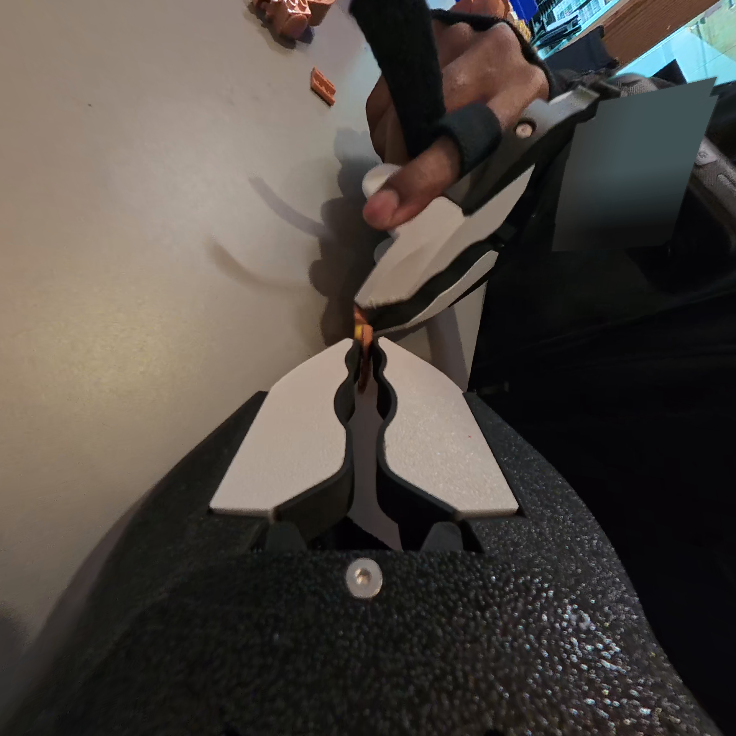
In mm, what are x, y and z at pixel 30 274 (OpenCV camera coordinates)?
(-96, -26, 87)

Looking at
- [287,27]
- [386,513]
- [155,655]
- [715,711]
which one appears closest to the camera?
[155,655]

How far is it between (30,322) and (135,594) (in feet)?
0.270

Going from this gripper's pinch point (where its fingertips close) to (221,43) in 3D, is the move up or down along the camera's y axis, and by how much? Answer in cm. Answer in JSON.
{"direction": "up", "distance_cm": 14.8}

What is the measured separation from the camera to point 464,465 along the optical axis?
0.072m

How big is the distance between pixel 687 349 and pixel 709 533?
0.310 ft

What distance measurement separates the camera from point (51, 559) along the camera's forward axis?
0.079m

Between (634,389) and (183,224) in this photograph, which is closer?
(183,224)

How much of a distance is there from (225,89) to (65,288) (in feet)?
0.410

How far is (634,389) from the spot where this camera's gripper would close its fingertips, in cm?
16.4

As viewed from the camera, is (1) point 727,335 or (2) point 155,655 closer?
(2) point 155,655

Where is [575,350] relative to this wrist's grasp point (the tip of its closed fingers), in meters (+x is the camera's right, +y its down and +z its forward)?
(0.144, -0.001, 0.071)

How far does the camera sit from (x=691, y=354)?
17.0cm

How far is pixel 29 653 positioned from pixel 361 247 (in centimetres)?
20.1

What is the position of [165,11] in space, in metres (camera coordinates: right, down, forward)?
(-0.088, -0.156, 0.135)

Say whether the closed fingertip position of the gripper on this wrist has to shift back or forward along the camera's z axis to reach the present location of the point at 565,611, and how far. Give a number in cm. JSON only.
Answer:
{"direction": "back", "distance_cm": 9.7}

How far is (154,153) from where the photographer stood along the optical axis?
11.8cm

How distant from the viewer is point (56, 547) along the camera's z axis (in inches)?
3.15

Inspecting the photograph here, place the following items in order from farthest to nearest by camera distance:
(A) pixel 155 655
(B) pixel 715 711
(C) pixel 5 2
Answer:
(B) pixel 715 711
(C) pixel 5 2
(A) pixel 155 655

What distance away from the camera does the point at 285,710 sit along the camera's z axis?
0.122 feet

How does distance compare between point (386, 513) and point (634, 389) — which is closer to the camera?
point (386, 513)

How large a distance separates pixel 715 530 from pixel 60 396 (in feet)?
0.878

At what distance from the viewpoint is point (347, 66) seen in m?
0.227

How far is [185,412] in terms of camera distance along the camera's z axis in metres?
0.107

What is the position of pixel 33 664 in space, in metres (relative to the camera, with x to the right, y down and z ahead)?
(-0.079, 0.070, 0.073)

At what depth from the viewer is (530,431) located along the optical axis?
0.700 feet
